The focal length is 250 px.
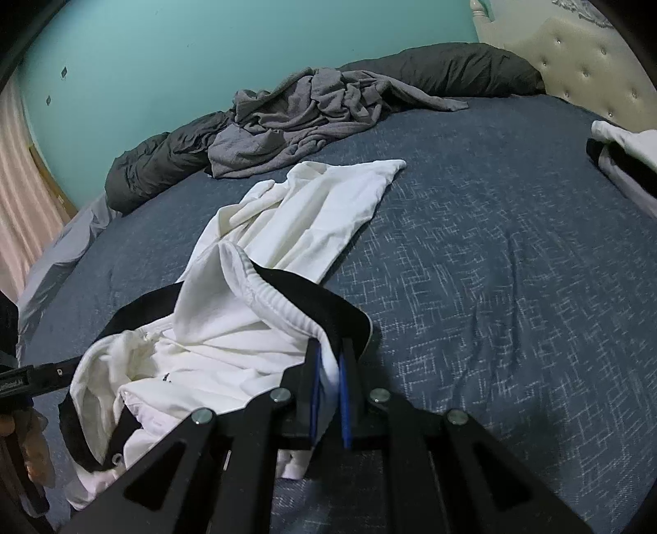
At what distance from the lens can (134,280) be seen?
1.086 ft

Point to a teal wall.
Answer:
(205, 49)

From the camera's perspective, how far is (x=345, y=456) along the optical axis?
0.11 m

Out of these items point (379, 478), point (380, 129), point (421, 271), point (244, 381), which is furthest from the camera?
point (380, 129)

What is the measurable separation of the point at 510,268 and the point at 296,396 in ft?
0.58

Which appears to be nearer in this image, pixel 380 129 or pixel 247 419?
pixel 247 419

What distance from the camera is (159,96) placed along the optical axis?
76.9 centimetres

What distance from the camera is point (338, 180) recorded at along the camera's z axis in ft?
0.99

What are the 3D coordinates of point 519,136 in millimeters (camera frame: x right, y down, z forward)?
(353, -267, 305)

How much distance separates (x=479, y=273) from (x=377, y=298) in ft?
0.27

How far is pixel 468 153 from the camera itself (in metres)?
0.30

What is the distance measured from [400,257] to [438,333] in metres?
0.08

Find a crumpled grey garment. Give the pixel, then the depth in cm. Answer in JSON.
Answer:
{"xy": [312, 111], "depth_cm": 48.0}

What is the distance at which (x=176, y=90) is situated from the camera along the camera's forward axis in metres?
0.77

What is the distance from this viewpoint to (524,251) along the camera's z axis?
160 millimetres

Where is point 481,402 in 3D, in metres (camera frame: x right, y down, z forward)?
(0.086, 0.068, 0.109)

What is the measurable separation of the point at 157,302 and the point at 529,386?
28.3 cm

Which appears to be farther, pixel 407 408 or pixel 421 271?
pixel 421 271

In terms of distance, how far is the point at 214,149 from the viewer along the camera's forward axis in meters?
0.50
